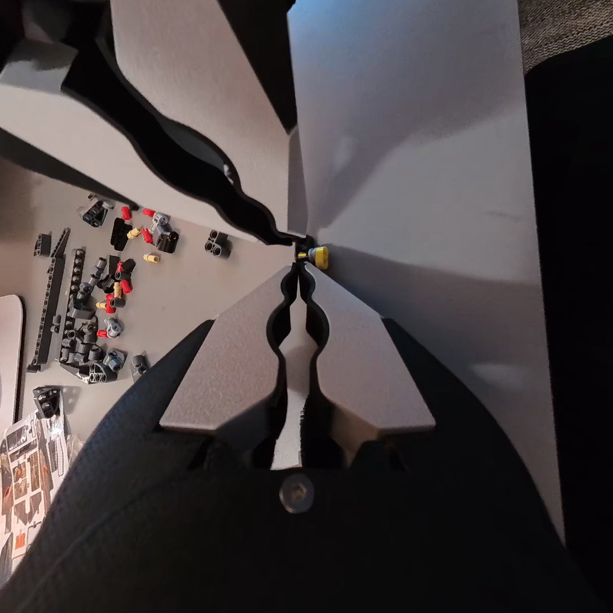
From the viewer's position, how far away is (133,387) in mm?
73

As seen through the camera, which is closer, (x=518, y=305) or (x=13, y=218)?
(x=518, y=305)

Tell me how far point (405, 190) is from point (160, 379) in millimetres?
125

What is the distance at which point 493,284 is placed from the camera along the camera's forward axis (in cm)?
11.5

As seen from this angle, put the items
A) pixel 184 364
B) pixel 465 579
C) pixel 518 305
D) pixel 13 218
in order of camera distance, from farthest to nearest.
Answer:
pixel 13 218
pixel 518 305
pixel 184 364
pixel 465 579

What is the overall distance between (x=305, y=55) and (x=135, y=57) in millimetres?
146

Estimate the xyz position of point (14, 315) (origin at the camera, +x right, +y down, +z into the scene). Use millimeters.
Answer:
(-317, 9, 303)

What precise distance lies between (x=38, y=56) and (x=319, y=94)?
0.132 metres

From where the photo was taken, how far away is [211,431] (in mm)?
63

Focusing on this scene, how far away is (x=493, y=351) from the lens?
0.114 m

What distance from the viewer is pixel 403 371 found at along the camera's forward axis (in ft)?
0.256

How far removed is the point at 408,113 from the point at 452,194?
0.046 meters

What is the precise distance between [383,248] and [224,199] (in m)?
0.075

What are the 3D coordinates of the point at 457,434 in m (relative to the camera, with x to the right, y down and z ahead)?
(0.032, 0.027, 0.064)

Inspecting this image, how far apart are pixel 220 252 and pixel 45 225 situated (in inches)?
10.11

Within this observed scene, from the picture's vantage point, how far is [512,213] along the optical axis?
0.371ft

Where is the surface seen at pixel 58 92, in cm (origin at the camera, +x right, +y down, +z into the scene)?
(-5.5, -4.7, 6.0)

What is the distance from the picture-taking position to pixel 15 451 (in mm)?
281

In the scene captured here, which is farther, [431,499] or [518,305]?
[518,305]

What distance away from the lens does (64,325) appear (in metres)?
0.248

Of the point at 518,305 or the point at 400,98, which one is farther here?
the point at 400,98

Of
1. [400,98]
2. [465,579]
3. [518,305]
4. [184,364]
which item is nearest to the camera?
[465,579]

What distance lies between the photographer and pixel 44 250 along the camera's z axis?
28.0cm
